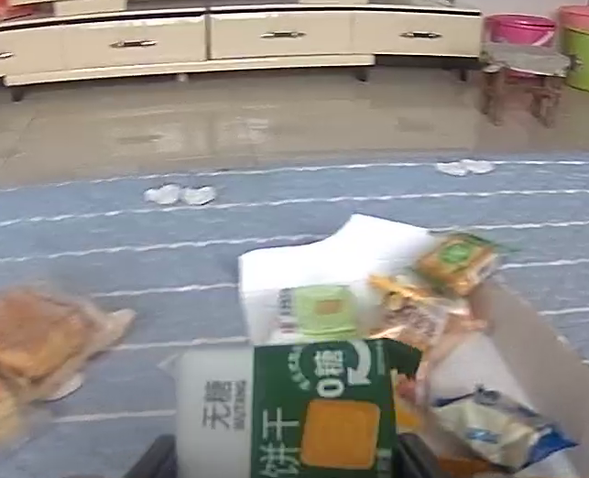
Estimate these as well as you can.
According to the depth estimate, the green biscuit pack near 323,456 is 12.3 cm from the camera.
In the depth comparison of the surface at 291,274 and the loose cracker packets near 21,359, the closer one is the loose cracker packets near 21,359.
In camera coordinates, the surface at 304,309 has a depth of 43.7 cm.
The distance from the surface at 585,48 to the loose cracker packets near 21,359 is 288.6 cm.
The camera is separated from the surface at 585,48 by 272.0 cm.
